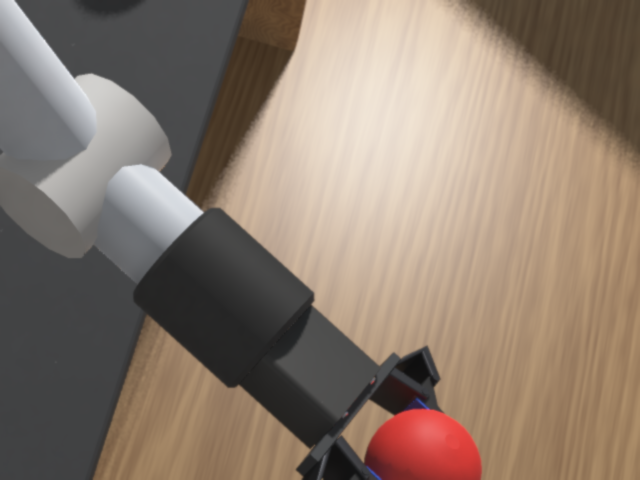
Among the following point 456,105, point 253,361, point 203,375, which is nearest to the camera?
point 253,361

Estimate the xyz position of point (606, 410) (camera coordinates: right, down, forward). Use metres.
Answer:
(0.337, 0.200, 1.786)

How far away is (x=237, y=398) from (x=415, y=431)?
0.943 m

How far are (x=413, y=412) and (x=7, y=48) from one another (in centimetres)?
28.7

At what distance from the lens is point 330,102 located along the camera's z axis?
75.61 inches

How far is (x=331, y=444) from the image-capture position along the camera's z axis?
2.619ft

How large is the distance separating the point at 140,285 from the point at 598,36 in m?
1.328

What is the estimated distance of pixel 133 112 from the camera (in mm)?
821

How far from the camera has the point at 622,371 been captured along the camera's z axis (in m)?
1.811

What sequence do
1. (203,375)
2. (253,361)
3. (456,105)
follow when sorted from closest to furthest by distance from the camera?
(253,361)
(203,375)
(456,105)

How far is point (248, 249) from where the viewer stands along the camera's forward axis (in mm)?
815

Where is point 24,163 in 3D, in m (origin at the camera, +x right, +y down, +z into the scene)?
(-0.155, -0.040, 0.799)

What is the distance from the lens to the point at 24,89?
2.529ft

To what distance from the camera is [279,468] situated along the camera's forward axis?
1.703 m

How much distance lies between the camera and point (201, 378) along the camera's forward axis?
1737 mm

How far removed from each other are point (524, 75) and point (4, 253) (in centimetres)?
112.5

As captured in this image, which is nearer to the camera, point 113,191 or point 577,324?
point 113,191

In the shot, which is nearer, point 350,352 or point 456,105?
point 350,352

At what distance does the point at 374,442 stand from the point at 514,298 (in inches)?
40.91

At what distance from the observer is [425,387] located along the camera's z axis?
85.7cm

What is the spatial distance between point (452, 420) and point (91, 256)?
0.945 feet

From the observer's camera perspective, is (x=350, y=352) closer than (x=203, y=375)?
Yes

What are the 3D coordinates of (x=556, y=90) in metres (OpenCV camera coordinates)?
(0.307, -0.194, 1.973)
